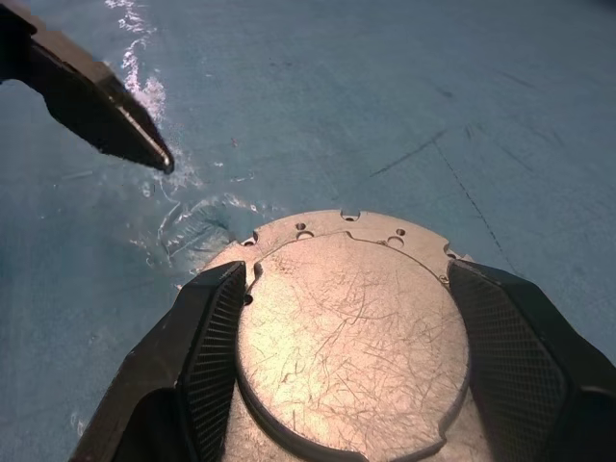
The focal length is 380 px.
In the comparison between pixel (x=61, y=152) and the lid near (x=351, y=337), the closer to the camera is the lid near (x=351, y=337).
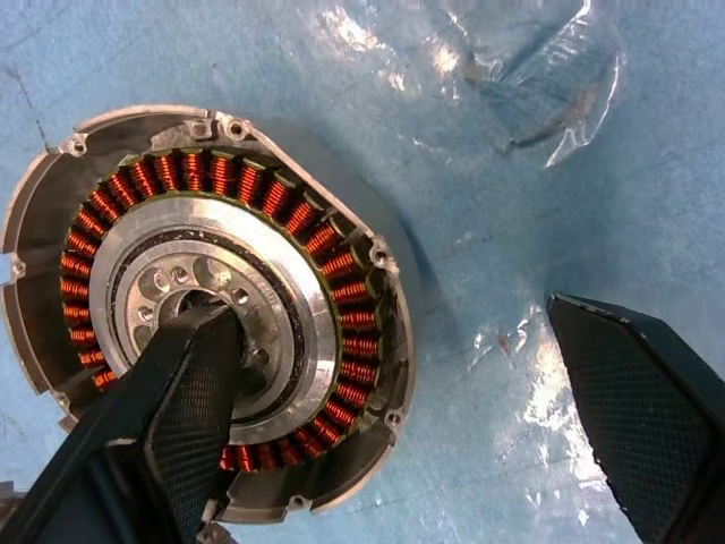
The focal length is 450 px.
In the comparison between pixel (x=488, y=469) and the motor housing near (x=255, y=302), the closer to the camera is the motor housing near (x=255, y=302).
